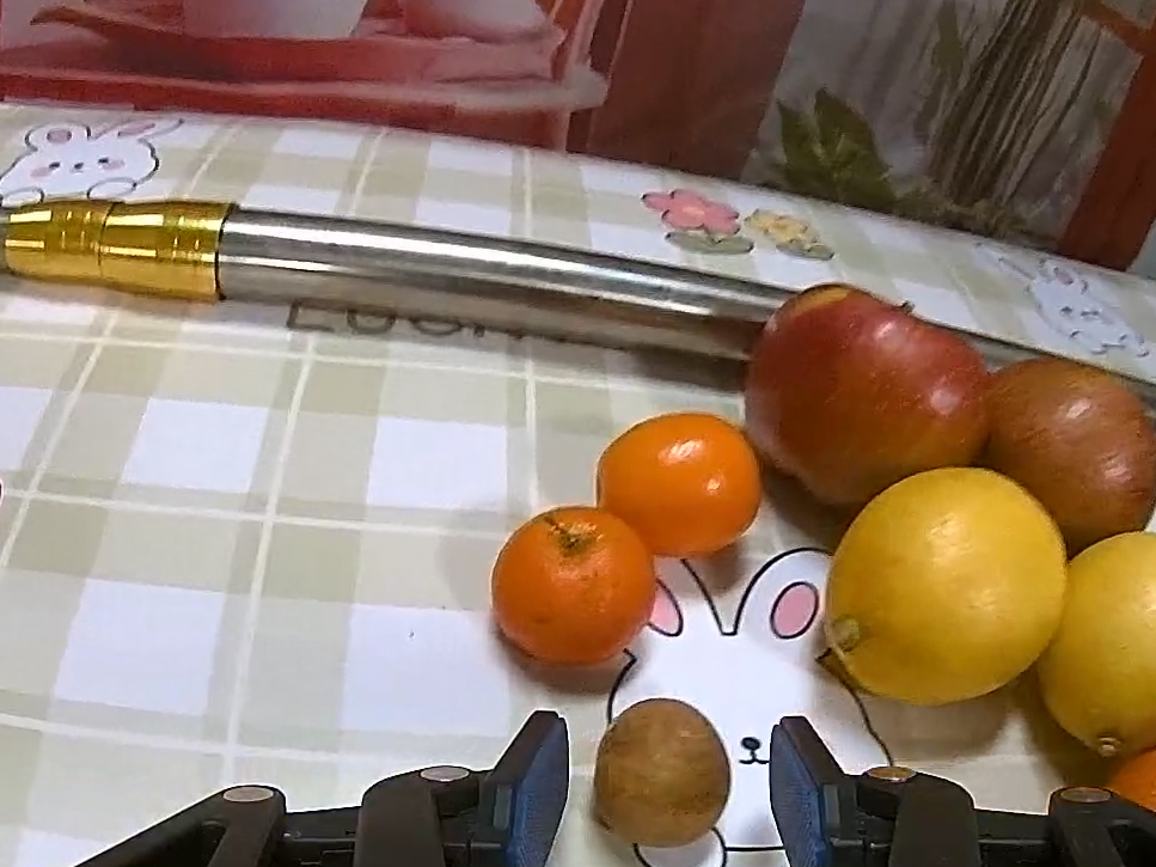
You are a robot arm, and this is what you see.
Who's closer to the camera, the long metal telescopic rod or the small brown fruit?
the small brown fruit
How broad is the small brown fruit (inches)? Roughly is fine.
1 in
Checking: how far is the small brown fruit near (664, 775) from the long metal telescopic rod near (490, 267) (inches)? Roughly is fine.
6 in
